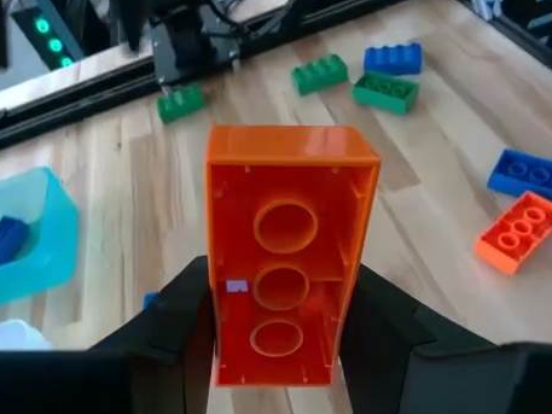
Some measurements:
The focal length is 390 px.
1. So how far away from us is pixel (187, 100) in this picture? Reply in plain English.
The depth of pixel (187, 100) is 50.4 cm.
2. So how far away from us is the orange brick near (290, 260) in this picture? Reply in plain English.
The depth of the orange brick near (290, 260) is 8.6 cm.
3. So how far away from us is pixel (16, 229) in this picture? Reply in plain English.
The depth of pixel (16, 229) is 41.5 cm.
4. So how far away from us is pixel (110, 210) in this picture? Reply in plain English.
The depth of pixel (110, 210) is 43.8 cm.
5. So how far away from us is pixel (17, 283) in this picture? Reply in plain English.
The depth of pixel (17, 283) is 36.2 cm.
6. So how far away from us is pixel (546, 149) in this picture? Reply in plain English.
The depth of pixel (546, 149) is 37.7 cm.
